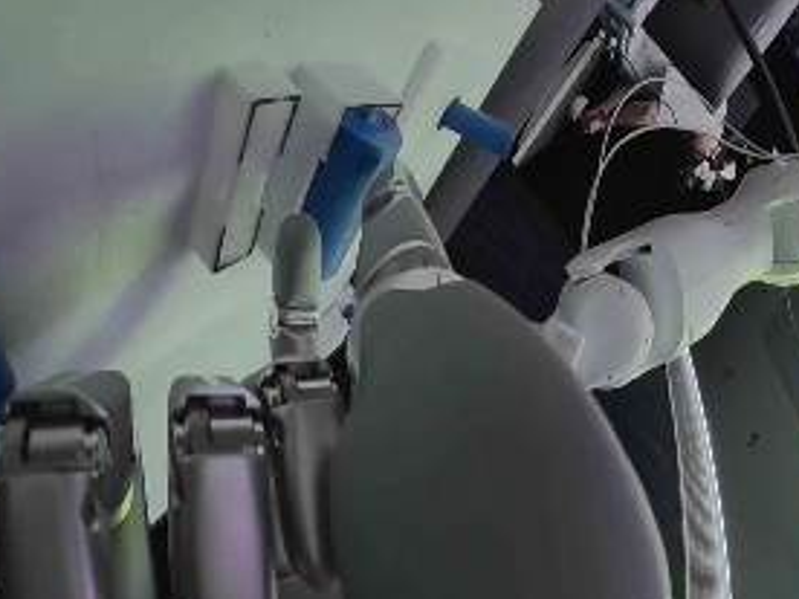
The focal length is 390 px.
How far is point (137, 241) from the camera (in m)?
0.103
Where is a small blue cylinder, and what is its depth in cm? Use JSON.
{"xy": [369, 137], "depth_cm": 12.1}
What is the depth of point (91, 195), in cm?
7.9
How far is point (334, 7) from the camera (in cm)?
10.4
